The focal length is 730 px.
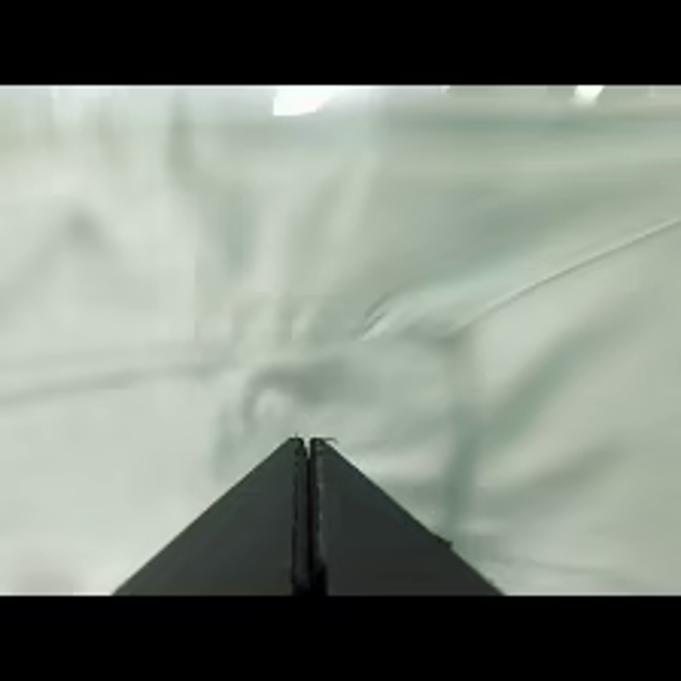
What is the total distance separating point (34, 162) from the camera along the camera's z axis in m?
0.212

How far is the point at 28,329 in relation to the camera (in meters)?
0.221

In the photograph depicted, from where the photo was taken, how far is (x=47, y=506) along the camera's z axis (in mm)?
237

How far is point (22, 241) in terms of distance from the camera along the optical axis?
0.213 meters

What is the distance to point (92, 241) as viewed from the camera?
234 mm

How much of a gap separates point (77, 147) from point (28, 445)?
0.306 ft

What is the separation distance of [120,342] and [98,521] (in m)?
0.063

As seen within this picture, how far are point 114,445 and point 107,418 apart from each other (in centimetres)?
1.1

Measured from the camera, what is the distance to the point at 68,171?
22.2 cm

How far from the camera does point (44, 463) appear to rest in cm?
23.3

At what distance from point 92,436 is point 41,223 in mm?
73

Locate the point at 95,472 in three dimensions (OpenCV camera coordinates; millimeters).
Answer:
(-75, 41, 248)

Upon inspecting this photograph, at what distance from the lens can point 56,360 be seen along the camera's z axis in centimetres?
23.0

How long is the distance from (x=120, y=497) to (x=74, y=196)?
0.105 metres

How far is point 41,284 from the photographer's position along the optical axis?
0.222 m

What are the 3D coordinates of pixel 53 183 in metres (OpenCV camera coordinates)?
(-0.079, -0.050, 0.218)

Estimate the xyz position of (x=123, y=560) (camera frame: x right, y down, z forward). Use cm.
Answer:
(-7.0, 7.6, 26.4)
